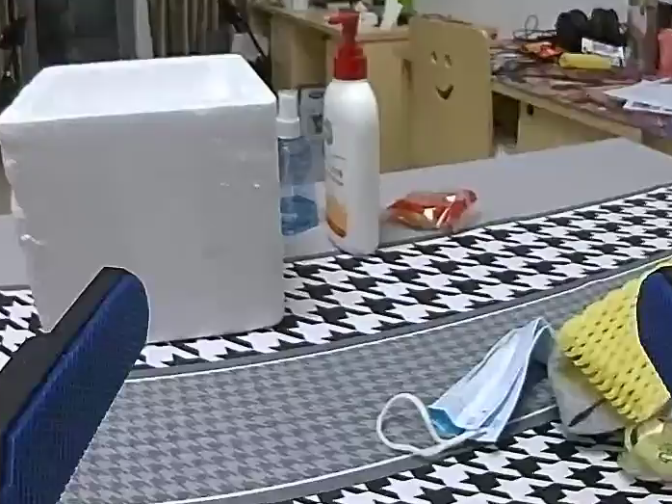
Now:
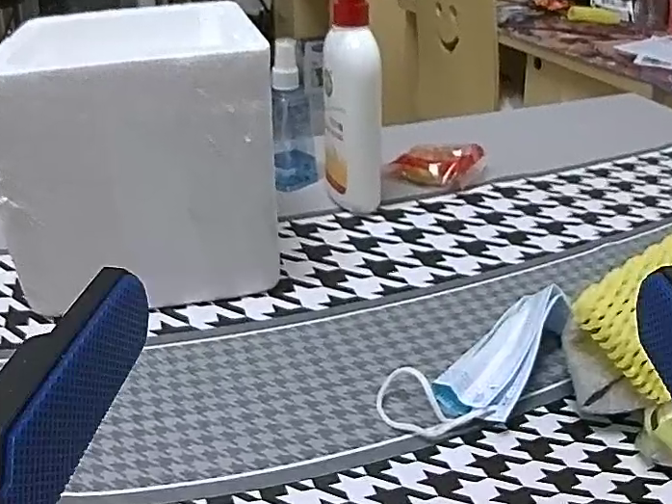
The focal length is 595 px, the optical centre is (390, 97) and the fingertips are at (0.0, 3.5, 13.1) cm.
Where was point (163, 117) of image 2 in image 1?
[174, 162]
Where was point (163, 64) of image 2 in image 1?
[177, 115]
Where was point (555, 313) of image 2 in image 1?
[541, 344]
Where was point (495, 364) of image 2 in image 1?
[486, 390]
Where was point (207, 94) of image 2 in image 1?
[219, 143]
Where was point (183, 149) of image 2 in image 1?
[196, 193]
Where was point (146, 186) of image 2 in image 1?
[161, 226]
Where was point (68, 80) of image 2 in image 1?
[89, 128]
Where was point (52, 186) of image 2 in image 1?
[71, 224]
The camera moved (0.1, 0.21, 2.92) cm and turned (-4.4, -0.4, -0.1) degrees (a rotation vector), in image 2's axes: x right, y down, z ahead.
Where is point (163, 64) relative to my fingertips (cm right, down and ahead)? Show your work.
Match in image 1: (177, 115)
Lens distortion: too large to triangulate
Depth ≈ 29.8 cm
Right of the camera ≈ -12.0 cm
Down from the camera ≈ -1.8 cm
Offset = (right, down, depth) - fingertips = (-12.0, -1.8, 29.8) - (0.0, 3.5, 13.1) = (-12.0, -5.3, 16.7) cm
Between the fingers? no
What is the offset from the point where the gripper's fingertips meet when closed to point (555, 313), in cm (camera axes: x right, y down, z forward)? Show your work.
Match in image 1: (541, 344)
Lens distortion: too large to triangulate
Depth ≈ 31.0 cm
Right of the camera ≈ 9.3 cm
Down from the camera ≈ 12.1 cm
Offset = (right, down, depth) - fingertips = (9.3, 12.1, 31.0) - (0.0, 3.5, 13.1) = (9.3, 8.6, 17.9) cm
Between the fingers? no
